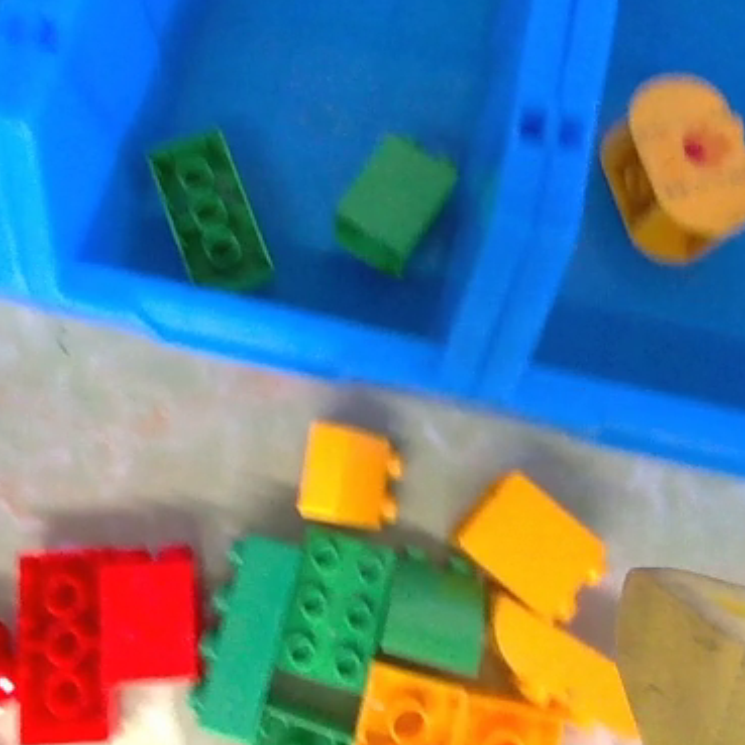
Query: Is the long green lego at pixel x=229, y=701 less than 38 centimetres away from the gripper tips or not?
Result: Yes.
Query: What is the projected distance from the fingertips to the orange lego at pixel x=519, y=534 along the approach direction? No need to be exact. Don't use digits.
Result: Fourteen centimetres.
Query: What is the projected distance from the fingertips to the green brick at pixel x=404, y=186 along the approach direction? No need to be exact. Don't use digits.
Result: Twenty-two centimetres.
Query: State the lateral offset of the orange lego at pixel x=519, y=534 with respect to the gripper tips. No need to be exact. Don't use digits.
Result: Eight centimetres right.
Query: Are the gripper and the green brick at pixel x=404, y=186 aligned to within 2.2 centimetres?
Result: No.
